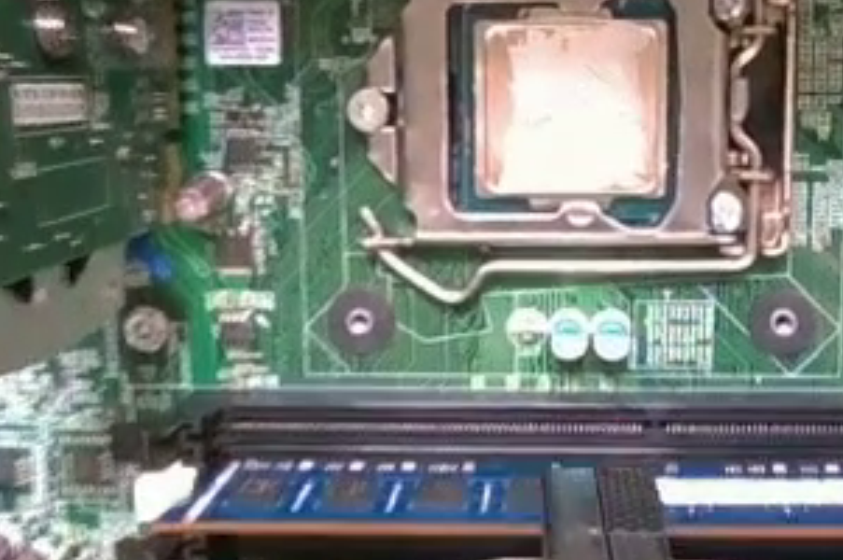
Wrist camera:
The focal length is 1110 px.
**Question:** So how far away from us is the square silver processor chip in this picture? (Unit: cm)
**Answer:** Approx. 18.7 centimetres

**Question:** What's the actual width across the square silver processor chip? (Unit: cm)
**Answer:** Approx. 3.2 centimetres

